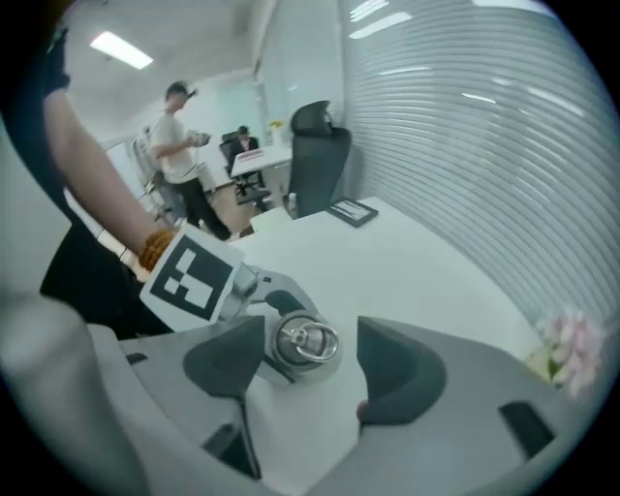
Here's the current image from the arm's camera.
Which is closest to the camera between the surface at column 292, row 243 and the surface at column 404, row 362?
The surface at column 404, row 362.
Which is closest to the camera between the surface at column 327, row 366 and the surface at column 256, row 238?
The surface at column 327, row 366.
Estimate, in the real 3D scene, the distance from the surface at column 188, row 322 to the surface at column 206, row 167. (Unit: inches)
153.3 in.
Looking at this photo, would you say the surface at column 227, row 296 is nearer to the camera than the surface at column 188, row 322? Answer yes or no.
No.
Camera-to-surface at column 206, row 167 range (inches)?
104.5 in.
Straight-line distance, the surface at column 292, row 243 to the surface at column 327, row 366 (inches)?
11.4 in.
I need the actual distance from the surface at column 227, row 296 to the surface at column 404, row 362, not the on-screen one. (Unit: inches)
5.8 in.
